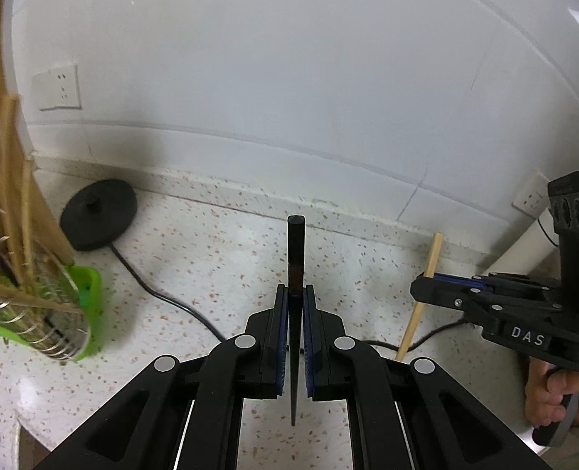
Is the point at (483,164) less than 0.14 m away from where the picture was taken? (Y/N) N
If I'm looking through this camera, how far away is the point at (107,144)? 363 mm, roughly.
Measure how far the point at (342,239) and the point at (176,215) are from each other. Close to 282 mm.
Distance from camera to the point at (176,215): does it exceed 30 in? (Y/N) N
